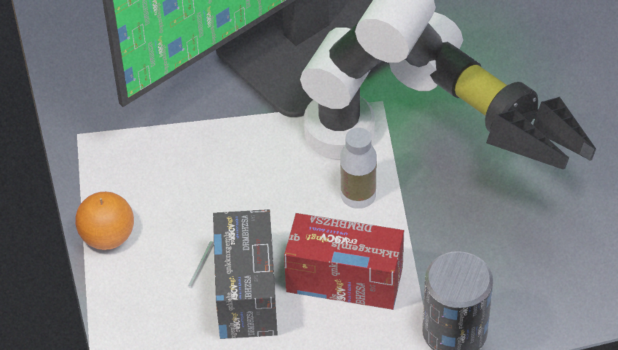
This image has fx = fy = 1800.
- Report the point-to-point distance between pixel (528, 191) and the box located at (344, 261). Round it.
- 0.3m.
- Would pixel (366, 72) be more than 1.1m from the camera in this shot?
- Yes.
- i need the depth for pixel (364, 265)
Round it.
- 2.0m.
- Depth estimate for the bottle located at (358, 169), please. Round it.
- 2.1m.
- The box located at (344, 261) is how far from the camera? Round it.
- 2.0m.
